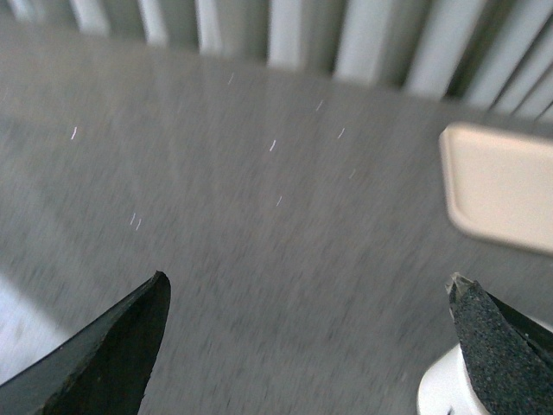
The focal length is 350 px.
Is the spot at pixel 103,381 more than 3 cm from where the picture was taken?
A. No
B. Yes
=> B.
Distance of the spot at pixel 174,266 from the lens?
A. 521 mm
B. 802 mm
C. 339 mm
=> C.
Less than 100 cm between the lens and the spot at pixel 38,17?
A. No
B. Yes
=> B.
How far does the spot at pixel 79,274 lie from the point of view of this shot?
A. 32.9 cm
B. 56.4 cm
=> A.
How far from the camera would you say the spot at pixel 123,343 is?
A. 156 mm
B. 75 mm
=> B.
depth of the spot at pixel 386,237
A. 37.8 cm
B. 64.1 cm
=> A.
